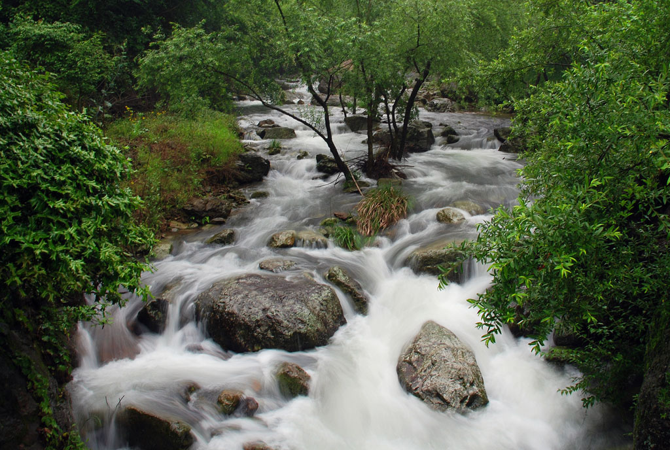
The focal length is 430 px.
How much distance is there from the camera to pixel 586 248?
11.2 ft

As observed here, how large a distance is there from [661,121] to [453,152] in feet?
47.4

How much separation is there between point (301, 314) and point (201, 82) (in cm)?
803

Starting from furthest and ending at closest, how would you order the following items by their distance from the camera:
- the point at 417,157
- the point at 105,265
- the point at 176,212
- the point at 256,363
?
the point at 417,157 > the point at 176,212 > the point at 256,363 > the point at 105,265

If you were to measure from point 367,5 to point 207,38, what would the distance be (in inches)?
204

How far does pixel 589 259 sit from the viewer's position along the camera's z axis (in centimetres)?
355

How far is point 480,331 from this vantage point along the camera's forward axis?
21.6ft

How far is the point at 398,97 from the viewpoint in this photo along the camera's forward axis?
1422 centimetres

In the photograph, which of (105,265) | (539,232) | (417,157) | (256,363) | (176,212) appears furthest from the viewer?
(417,157)

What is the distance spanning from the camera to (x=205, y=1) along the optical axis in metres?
25.7

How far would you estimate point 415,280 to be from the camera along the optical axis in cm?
813

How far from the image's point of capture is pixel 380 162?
557 inches

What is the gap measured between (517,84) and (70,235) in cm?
1135

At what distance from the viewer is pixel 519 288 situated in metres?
4.45

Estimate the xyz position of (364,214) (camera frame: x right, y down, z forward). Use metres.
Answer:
(0.71, -0.25, 10.43)

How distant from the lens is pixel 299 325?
643 centimetres

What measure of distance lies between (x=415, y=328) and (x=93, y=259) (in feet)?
15.5

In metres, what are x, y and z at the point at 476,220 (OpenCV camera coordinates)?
(3.37, -0.12, 10.18)

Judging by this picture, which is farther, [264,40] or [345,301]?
[264,40]

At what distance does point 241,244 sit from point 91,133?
5.69 metres

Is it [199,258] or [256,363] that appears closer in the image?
[256,363]

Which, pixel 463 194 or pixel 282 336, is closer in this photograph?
pixel 282 336

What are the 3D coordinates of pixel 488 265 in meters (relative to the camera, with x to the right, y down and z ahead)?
(2.80, 0.75, 7.78)
